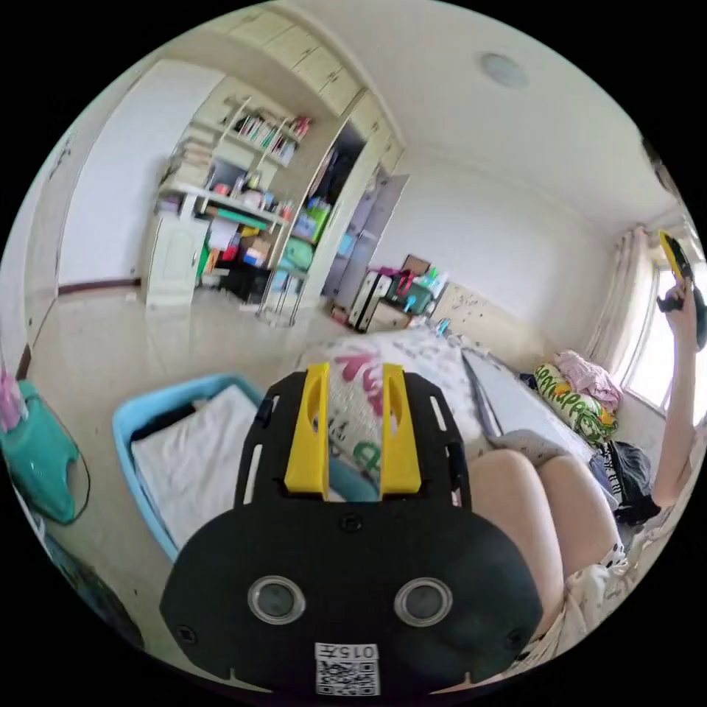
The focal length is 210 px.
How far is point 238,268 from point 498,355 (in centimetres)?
436.0

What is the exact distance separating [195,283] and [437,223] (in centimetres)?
415.5

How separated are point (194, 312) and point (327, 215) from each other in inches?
100.05

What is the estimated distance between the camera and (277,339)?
2.384 metres

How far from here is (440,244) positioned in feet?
10.648

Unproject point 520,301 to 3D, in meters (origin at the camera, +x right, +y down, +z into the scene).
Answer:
(2.758, -0.989, 2.737)

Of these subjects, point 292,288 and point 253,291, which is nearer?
point 253,291

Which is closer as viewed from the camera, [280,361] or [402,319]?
[280,361]

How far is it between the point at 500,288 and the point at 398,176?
3079 millimetres

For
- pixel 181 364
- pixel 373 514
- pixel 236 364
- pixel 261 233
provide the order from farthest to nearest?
pixel 261 233, pixel 236 364, pixel 181 364, pixel 373 514

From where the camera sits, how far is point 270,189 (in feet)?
8.397

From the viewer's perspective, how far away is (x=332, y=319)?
3.782m

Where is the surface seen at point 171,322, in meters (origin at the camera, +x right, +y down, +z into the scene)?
(-2.066, -0.430, 1.738)

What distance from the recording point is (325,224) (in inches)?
118.91

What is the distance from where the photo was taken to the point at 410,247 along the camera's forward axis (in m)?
3.502

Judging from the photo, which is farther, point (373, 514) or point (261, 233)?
point (261, 233)

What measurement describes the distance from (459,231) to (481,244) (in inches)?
18.34

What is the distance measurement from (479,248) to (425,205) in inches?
52.18

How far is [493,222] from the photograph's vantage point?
2.674 metres

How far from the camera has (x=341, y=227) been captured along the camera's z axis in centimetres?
329.9

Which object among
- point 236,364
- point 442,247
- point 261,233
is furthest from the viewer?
point 442,247

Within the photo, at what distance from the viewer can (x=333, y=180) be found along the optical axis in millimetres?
2646

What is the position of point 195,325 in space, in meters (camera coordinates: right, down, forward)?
(-1.807, -0.392, 1.902)
